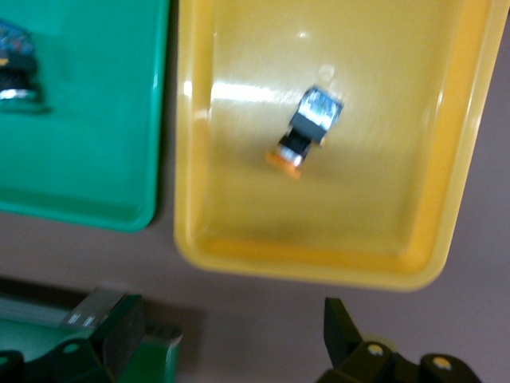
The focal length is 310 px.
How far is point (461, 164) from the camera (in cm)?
27.2
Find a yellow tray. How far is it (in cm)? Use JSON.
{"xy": [367, 217], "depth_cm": 31.6}
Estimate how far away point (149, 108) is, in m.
0.29
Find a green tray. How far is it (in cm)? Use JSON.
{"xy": [78, 163], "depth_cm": 32.7}
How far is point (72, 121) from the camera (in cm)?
31.8
